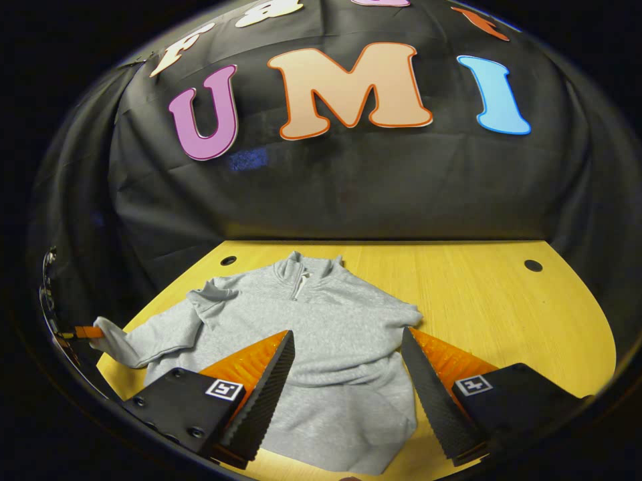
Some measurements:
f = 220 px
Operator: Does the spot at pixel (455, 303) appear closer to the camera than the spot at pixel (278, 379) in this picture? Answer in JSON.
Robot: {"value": false}
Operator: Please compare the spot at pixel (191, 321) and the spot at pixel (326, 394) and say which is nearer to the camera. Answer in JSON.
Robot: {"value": "spot at pixel (326, 394)"}
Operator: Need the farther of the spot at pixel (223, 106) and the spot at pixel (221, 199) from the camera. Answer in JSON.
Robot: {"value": "spot at pixel (221, 199)"}
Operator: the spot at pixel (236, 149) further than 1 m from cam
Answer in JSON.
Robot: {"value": false}
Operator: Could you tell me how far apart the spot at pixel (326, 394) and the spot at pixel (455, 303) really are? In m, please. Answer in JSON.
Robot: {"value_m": 0.282}
